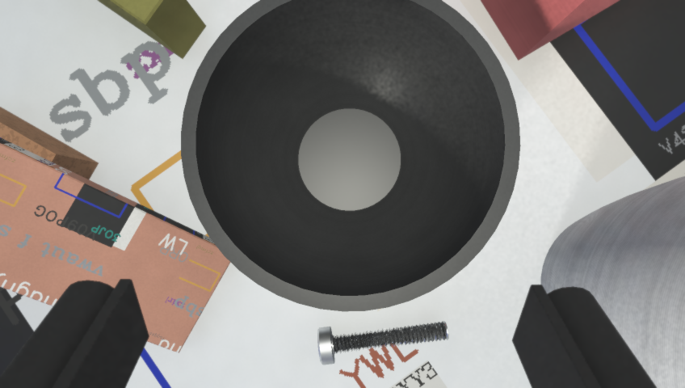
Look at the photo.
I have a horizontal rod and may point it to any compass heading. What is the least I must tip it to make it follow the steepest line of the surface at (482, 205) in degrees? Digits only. 84
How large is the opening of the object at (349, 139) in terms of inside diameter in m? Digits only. 0.102
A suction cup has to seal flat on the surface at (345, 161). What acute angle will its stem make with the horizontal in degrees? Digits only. 90
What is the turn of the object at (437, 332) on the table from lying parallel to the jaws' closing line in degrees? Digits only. 8
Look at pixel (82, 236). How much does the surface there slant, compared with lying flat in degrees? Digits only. 21
